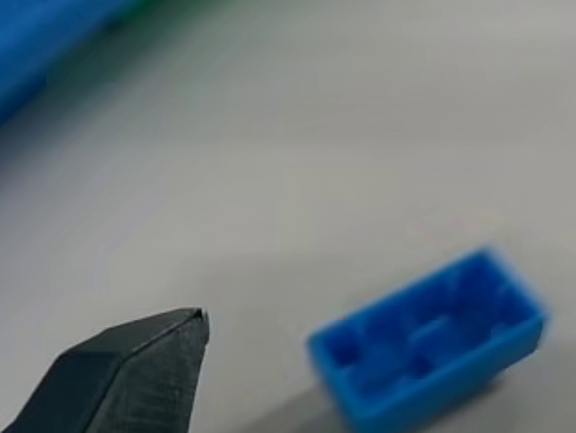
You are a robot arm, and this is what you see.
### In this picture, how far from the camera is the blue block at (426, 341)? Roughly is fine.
11 cm

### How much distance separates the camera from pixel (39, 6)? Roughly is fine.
13 cm

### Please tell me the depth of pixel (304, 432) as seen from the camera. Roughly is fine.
11 cm

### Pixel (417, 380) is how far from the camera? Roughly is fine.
10 cm

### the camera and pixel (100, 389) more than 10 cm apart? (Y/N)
N

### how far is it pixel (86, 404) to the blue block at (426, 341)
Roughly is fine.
6 cm

